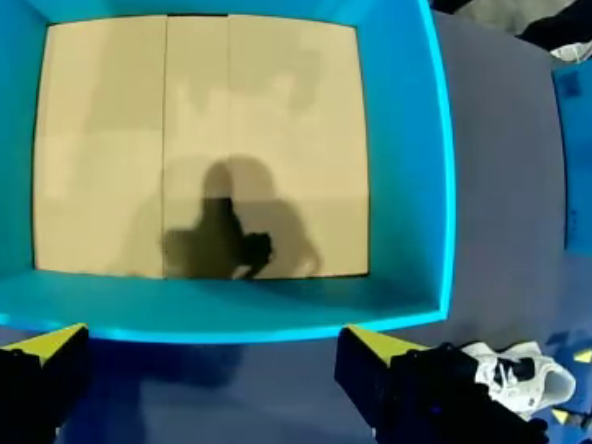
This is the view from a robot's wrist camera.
Of the two, the point at <246, 61> and the point at <412, 299>, which one is farther back? Between the point at <246, 61> and the point at <412, 299>, the more distant from the lens is the point at <246, 61>.
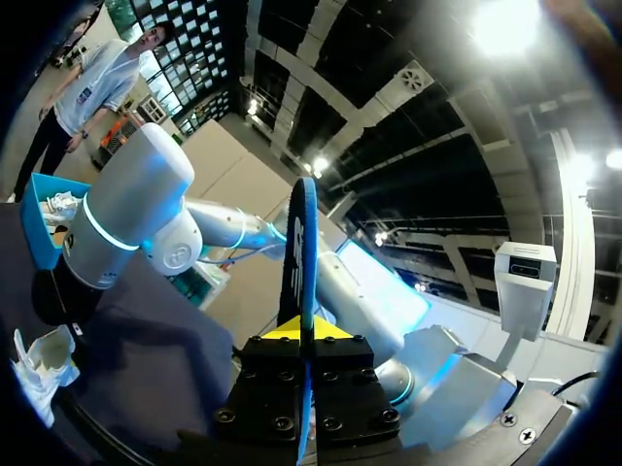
Of the two, the point at <471, 302> and the point at <244, 173>, which one is farther back? Between the point at <471, 302> and the point at <244, 173>, the more distant from the lens is the point at <471, 302>.
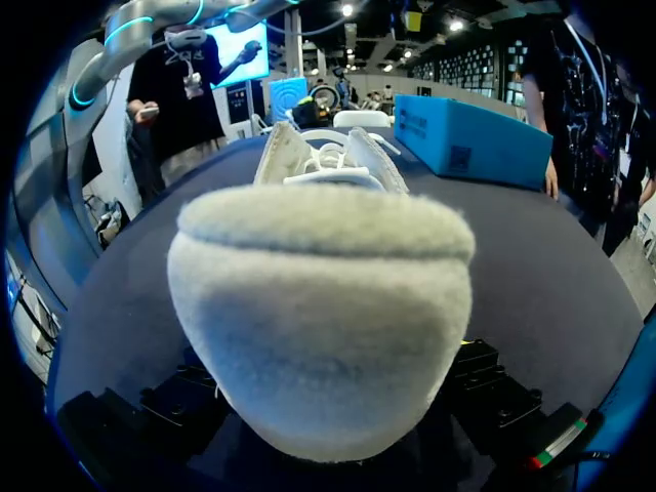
Of the two, the point at <182, 338> and the point at <397, 120>, which one is farther back? Between the point at <182, 338> and the point at <397, 120>, the more distant from the lens is the point at <397, 120>.
